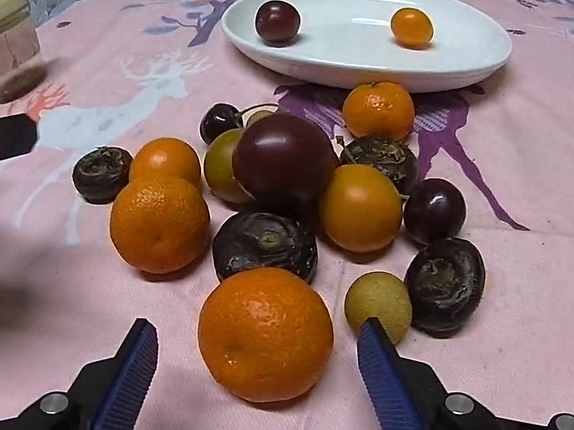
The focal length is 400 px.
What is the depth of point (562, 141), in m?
0.21
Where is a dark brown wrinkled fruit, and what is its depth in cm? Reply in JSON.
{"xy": [444, 279], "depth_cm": 13.8}
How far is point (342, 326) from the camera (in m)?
0.15
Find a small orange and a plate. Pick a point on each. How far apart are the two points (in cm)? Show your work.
Small orange: at (264, 328), depth ~ 11.4 cm
Plate: at (344, 44), depth ~ 32.3 cm
Offset across the image ~ 20.4 cm
Depth offset = 32.3 - 11.4 = 20.9 cm
Straight-line distance = sqrt(offset across the image**2 + depth offset**2) = sqrt(20.4**2 + 20.9**2) = 29.2 cm
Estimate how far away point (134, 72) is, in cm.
33.7
